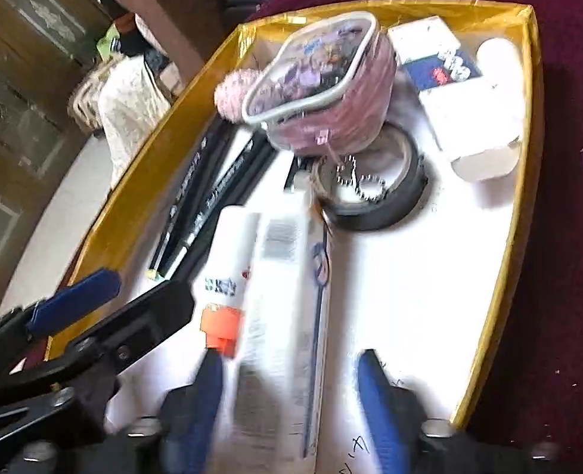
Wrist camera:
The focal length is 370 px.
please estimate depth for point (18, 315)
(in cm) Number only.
14.0
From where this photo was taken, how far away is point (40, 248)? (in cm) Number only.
219.1
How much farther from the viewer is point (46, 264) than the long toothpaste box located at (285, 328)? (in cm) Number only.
188.7
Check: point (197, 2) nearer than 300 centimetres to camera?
Yes.
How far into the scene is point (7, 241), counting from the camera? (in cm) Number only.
221.5
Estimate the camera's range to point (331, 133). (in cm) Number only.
16.1
